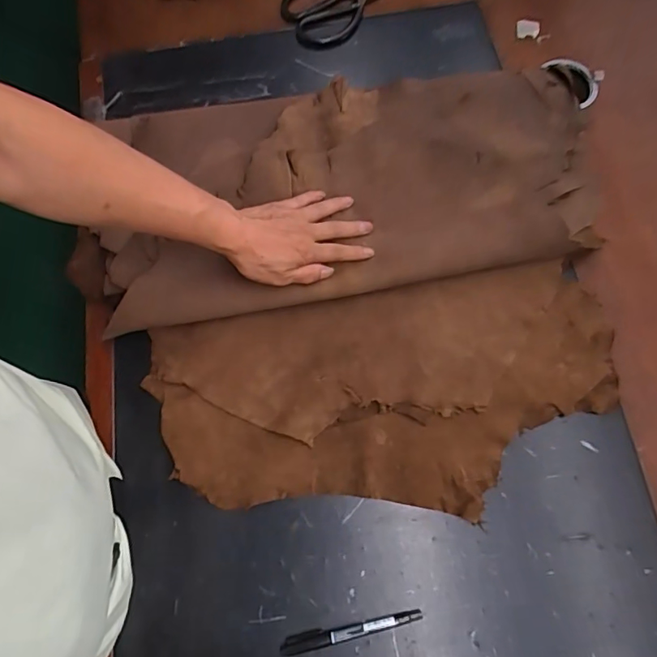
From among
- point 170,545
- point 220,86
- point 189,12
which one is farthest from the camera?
point 189,12

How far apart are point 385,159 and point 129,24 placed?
0.57 meters

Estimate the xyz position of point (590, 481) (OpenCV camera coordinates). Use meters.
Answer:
(0.288, 0.168, 0.531)

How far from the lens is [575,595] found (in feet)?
1.62

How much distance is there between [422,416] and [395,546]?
0.455 ft

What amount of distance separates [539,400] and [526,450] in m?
0.06

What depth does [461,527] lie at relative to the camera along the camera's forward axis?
51.2cm

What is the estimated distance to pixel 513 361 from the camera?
1.833ft

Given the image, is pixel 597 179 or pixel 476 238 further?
pixel 597 179

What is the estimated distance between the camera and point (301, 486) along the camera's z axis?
0.52m

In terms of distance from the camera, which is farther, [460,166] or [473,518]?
[460,166]

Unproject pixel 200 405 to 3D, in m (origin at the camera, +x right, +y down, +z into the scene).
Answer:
(-0.144, 0.086, 0.544)

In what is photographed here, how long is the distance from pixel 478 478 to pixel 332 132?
45.2cm

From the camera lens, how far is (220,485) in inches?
20.21

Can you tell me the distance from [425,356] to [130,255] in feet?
1.20

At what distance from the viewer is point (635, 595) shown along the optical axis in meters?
0.49

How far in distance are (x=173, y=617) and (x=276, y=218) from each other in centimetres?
42.5

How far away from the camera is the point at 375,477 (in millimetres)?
522

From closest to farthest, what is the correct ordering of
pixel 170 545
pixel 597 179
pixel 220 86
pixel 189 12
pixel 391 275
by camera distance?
1. pixel 170 545
2. pixel 391 275
3. pixel 597 179
4. pixel 220 86
5. pixel 189 12

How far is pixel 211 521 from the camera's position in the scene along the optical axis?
0.51 m

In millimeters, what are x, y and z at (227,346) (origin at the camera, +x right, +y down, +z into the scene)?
(-116, 21, 554)

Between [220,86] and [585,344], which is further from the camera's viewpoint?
[220,86]

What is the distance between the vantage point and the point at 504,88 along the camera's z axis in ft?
2.15
